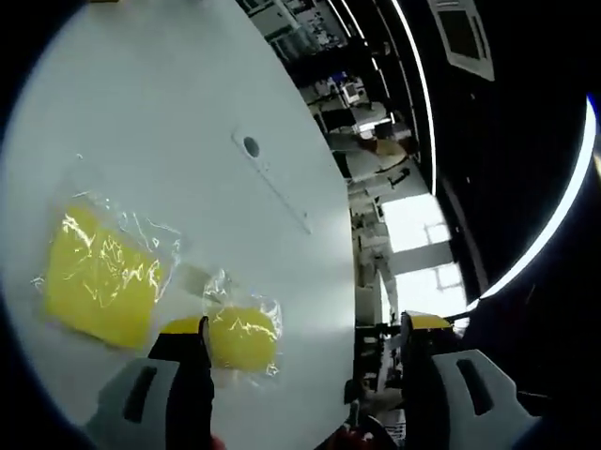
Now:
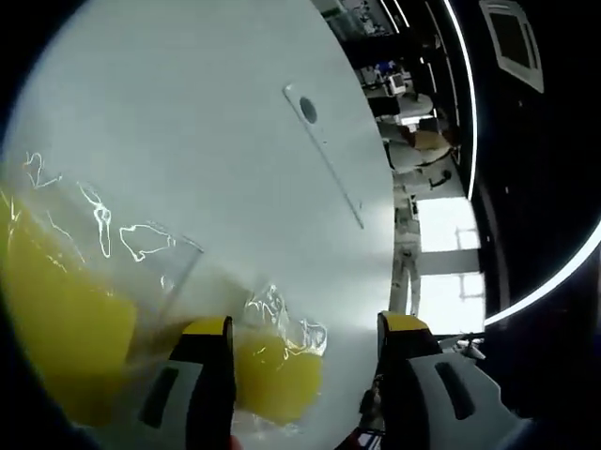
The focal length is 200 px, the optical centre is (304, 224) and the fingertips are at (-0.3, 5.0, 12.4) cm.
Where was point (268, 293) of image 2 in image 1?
[220, 274]
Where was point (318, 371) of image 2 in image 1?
[273, 336]
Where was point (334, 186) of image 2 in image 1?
[280, 205]
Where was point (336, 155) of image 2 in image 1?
[281, 178]
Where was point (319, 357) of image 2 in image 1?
[271, 322]
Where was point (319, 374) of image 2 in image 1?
[274, 339]
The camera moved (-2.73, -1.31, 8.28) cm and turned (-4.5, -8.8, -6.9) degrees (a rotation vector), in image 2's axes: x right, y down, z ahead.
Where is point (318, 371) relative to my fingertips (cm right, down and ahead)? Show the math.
In image 1: (273, 336)
Lens distortion: too large to triangulate
Depth ≈ 13.9 cm
Right of the camera ≈ 1.3 cm
Down from the camera ≈ 12.9 cm
Offset = (right, down, depth) - fingertips = (1.3, 12.9, 13.9) - (-0.3, 5.0, 12.4) = (1.6, 7.9, 1.5) cm
Between the fingers? no
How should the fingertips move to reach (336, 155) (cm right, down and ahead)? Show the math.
In image 1: (281, 178)
Lens distortion: too large to triangulate
Depth ≈ 30.6 cm
Right of the camera ≈ 5.2 cm
Down from the camera ≈ -11.3 cm
Offset = (right, down, depth) - fingertips = (5.2, -11.3, 30.6) - (-0.3, 5.0, 12.4) = (5.5, -16.3, 18.2) cm
Between the fingers? no
